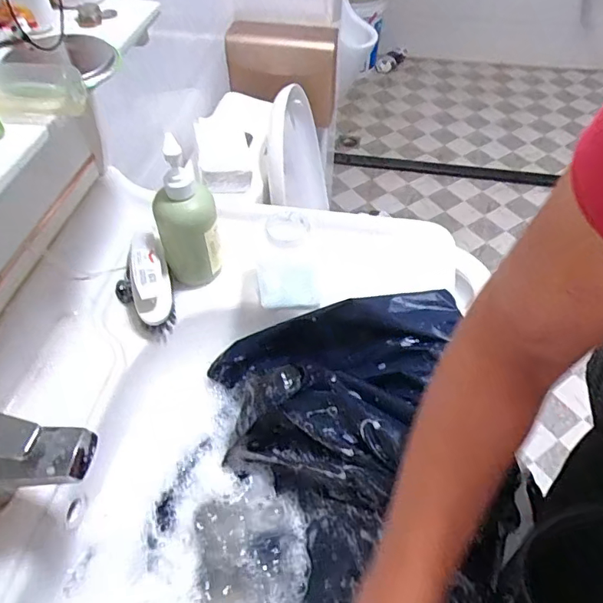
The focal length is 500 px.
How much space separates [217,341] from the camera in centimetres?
62.2

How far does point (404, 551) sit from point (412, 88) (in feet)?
8.84

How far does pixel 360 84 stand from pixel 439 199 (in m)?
0.90

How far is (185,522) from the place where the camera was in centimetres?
53.2

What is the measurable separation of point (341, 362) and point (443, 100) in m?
2.41

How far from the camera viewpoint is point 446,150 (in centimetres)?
226.6

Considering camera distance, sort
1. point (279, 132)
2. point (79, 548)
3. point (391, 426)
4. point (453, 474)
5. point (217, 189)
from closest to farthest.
1. point (453, 474)
2. point (391, 426)
3. point (79, 548)
4. point (217, 189)
5. point (279, 132)

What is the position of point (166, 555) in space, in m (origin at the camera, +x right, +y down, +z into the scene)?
(-0.140, 0.263, 0.513)

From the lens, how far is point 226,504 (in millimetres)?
548

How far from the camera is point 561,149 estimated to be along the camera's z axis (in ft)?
7.38

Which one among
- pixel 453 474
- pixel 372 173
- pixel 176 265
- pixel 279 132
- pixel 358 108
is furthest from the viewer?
pixel 358 108

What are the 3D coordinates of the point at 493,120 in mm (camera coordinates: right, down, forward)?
(945, -892, 2438)

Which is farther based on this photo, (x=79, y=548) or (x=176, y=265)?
(x=176, y=265)

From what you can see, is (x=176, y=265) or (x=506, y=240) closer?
(x=176, y=265)

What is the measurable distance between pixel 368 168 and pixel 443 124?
0.61 meters

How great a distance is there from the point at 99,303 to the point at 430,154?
6.470 ft

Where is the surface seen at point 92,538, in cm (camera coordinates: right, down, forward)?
(-21.4, 24.4, 50.9)

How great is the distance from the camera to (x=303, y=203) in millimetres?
1105

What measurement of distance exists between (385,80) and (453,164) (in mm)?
755

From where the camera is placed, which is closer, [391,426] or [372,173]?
[391,426]

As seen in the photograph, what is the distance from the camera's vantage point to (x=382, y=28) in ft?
8.28

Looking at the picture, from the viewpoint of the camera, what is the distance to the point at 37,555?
43.6 centimetres

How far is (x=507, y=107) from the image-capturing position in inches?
99.39
